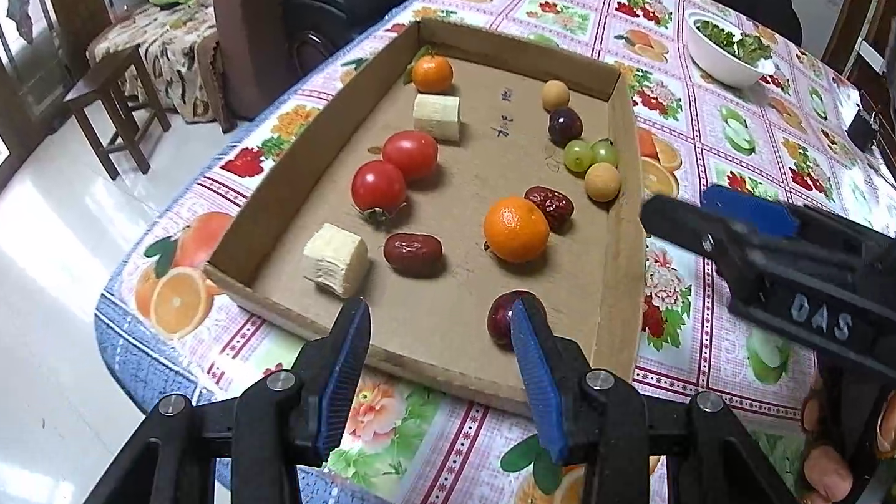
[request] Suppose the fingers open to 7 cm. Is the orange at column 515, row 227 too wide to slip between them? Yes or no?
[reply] no
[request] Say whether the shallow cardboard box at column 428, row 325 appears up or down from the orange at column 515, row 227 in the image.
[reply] down
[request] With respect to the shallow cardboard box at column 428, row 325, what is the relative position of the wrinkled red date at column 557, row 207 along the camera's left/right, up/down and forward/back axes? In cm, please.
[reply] right by 7.5 cm, then up by 6.0 cm, then forward by 3.3 cm
